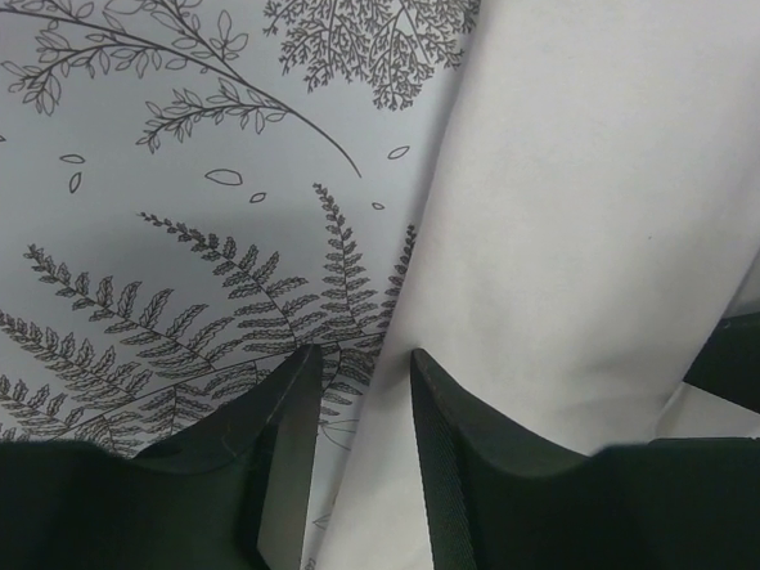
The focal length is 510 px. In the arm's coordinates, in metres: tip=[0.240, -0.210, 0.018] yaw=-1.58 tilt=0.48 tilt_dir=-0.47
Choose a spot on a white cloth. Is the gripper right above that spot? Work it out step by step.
White cloth: pixel (610, 189)
Where the gripper would land: (358, 349)
Offset right in the image: about 0.072 m
Offset up in the image: about 0.048 m
Image right, in the arm's axes = (cos(yaw), sin(yaw)) = (cos(-1.58), sin(-1.58)) = (-0.009, -1.000)
Image up, in the arm's axes = (-sin(yaw), cos(yaw)) = (1.000, -0.009)
Move = offset right * image right + offset up * image up = 0.072 * (-0.009, -1.000) + 0.048 * (1.000, -0.009) = (0.047, -0.072) m
New position = tip + move = (0.240, -0.210) + (0.047, -0.072) = (0.287, -0.282) m
Distance to move = sqrt(0.047^2 + (-0.072)^2) = 0.086 m
Lined up (within 0.02 m)? 0.086 >= 0.02, so no
